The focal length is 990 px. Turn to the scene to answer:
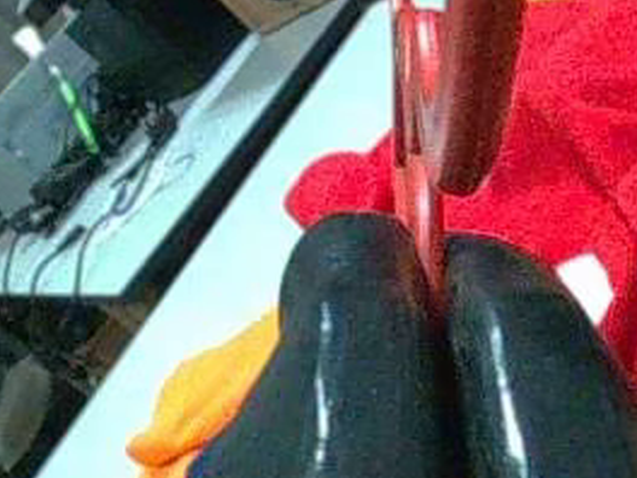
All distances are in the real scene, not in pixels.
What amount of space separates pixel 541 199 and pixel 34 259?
1139mm

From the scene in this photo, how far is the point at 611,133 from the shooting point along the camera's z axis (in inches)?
9.48

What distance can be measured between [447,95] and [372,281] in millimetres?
18

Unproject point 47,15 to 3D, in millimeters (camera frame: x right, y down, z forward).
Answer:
(-391, -322, 1393)

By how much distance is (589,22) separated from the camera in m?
0.276

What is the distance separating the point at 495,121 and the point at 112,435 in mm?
598

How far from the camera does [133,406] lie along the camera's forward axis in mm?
640

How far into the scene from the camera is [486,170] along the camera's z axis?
72 mm

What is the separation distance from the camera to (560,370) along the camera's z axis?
6.9cm

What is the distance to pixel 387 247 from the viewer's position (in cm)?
8.4

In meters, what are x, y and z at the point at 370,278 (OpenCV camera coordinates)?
(0.004, 0.003, 0.079)

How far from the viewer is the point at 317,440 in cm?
6.5

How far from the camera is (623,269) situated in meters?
0.226

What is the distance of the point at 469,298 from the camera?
7.8cm

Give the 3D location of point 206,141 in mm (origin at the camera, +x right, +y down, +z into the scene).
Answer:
(-119, -104, 1034)

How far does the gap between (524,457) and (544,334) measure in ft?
0.034
